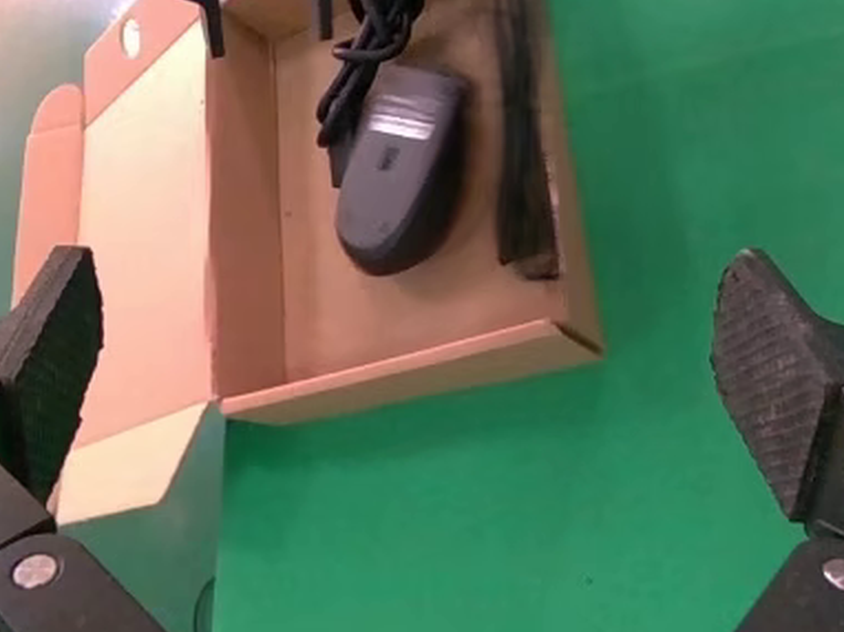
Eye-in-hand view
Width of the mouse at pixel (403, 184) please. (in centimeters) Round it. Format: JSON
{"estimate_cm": 6}
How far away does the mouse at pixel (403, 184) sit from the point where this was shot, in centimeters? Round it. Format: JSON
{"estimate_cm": 45}
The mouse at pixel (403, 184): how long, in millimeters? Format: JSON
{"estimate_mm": 101}
